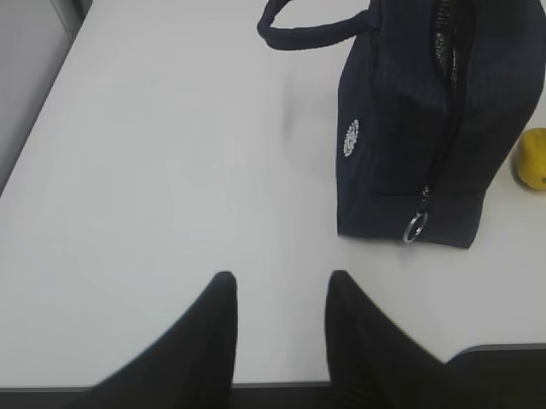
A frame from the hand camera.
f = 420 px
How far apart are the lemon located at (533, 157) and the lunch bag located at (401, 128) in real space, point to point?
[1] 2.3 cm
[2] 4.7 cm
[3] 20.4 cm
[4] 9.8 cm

3

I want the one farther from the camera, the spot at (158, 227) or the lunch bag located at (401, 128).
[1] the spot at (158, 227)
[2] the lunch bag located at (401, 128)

1

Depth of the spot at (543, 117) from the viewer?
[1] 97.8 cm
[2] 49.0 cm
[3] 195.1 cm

2

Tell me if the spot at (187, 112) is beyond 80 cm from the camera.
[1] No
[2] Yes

1

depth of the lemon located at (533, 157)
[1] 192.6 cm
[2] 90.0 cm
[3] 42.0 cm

3

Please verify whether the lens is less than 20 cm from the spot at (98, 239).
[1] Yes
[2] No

2

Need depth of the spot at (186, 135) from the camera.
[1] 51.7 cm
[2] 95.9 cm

1

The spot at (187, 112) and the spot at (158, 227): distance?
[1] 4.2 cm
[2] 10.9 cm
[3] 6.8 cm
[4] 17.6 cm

4

